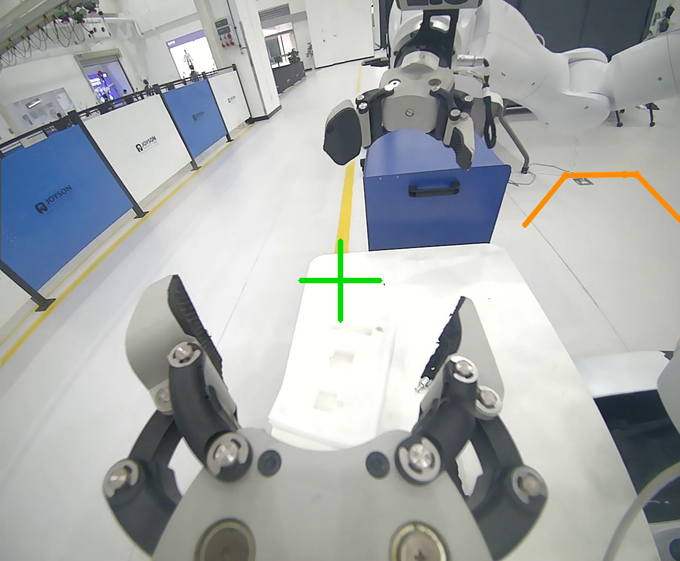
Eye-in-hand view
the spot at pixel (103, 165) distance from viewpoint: 2.6 m
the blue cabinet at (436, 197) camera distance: 0.8 m
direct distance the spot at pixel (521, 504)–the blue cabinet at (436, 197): 0.8 m
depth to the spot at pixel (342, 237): 2.0 m
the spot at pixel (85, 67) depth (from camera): 4.1 m
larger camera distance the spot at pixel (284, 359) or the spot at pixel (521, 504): the spot at pixel (284, 359)
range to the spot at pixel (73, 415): 1.3 m
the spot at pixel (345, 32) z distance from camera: 5.6 m
